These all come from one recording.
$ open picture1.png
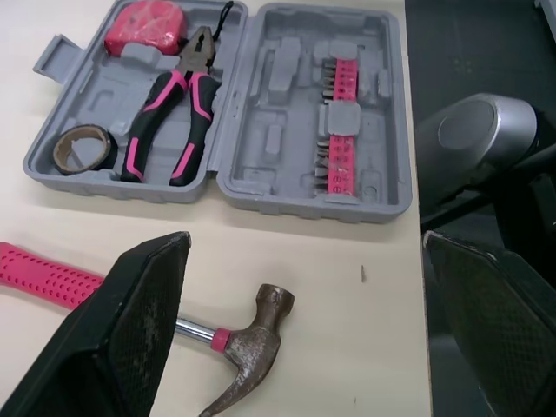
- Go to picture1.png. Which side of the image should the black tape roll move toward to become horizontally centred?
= right
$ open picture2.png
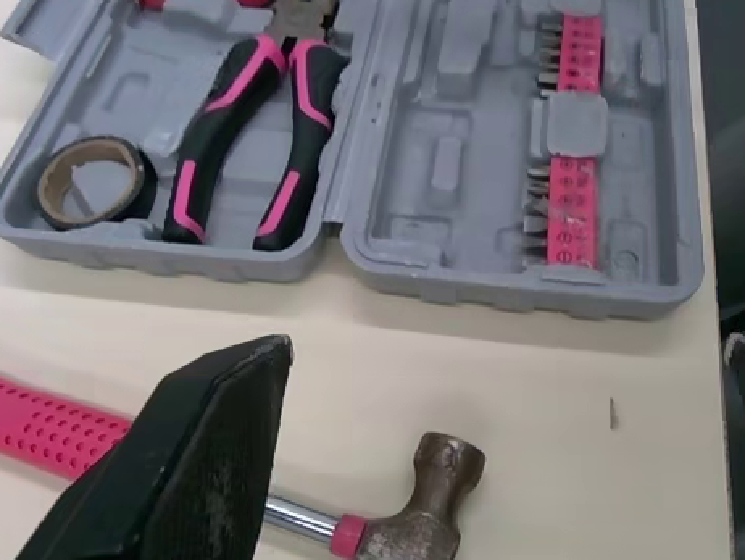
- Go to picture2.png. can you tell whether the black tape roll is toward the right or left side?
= left
